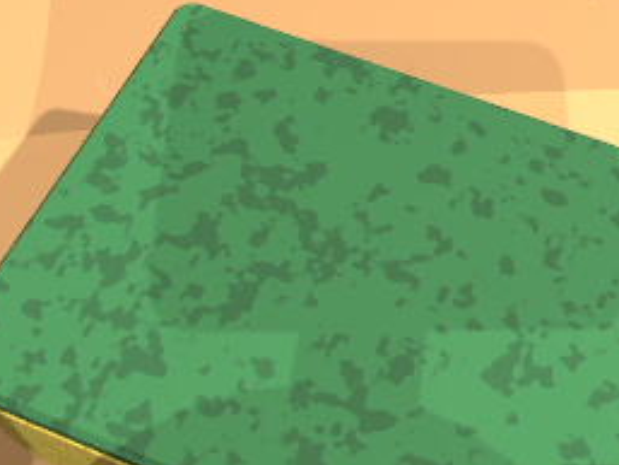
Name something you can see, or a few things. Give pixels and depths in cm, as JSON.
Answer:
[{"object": "sponge", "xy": [408, 350], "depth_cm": 12.5}]

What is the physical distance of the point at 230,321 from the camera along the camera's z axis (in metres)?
0.129

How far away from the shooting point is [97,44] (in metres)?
0.201

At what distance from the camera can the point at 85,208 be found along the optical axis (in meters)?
0.138

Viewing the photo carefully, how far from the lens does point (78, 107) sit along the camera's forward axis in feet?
0.638
